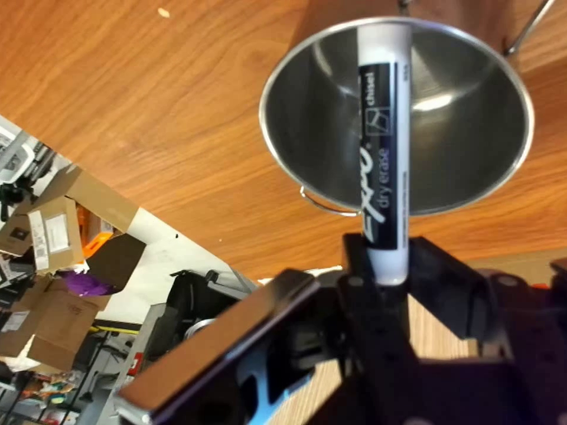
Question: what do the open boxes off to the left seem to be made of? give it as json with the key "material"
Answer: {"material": "cardboard"}

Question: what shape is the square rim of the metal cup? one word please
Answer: round

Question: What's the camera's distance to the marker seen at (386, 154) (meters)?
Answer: Maybe 0.136 metres.

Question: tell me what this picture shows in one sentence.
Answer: a gripper is holding an expo dry erase marker over a metal cup on a wooden table, with open cardboard boxes and clutter in the background.

